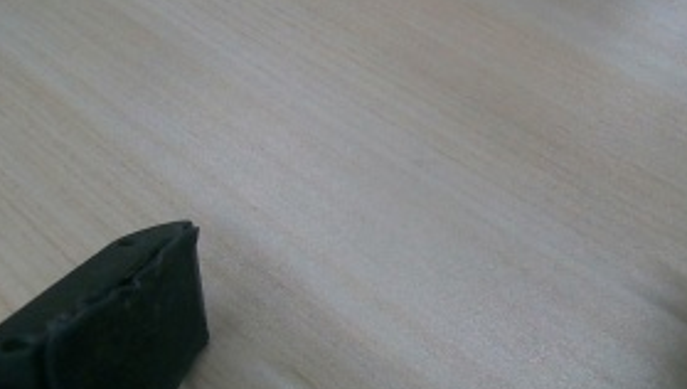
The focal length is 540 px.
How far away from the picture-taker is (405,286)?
4.02 inches

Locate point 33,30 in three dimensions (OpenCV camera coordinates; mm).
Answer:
(-77, -41, 144)

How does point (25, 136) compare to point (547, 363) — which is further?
point (25, 136)

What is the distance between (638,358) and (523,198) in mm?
37

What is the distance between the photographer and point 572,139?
11.3cm

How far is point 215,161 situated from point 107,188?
23 mm

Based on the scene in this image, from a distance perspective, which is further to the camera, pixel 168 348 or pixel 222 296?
pixel 222 296

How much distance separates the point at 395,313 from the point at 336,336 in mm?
12

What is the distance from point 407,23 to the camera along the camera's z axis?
5.25 inches

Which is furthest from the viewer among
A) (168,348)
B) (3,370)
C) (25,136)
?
(25,136)

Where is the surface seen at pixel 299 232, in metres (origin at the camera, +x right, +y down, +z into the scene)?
(-0.009, 0.008, 0.110)

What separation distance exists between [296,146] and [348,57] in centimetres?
2.7

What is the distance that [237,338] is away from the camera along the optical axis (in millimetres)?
101

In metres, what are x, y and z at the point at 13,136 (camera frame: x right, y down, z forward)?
(-0.073, -0.013, 0.129)

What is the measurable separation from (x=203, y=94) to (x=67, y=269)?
0.047 metres

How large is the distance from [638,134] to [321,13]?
0.082 meters

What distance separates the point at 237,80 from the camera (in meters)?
0.130

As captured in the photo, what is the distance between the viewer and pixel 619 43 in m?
0.124

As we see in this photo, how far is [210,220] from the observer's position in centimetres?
11.4

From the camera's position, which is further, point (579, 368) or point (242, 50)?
point (242, 50)

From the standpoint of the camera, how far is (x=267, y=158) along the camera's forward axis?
119 mm

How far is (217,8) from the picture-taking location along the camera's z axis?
0.142 m

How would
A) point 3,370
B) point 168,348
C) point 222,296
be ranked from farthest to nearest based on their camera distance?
point 222,296 → point 168,348 → point 3,370
